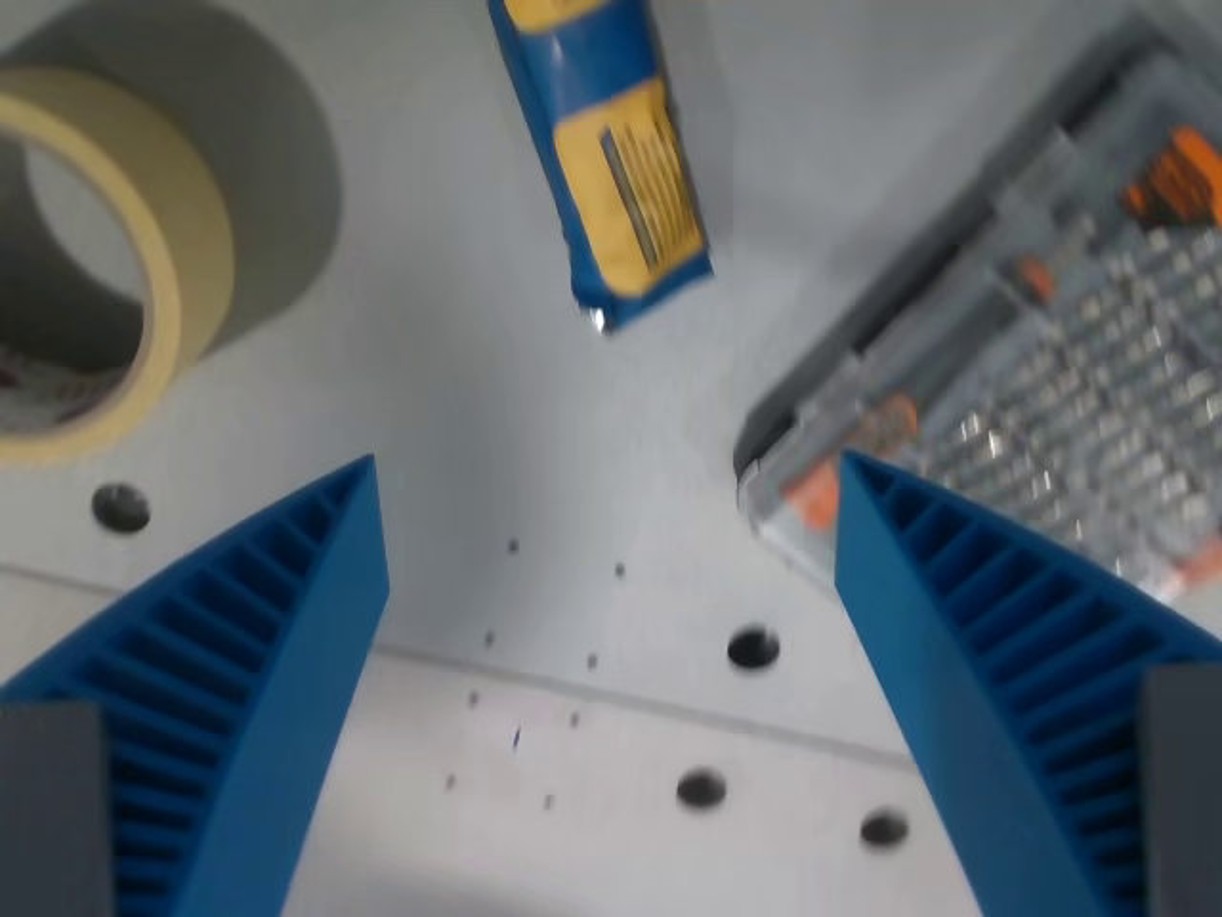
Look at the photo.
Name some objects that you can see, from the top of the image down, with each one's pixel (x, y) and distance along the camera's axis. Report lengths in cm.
- blue yellow snack bar: [589, 83]; 28.9 cm
- beige masking tape roll: [167, 201]; 29.2 cm
- clear plastic case: [1060, 373]; 33.4 cm

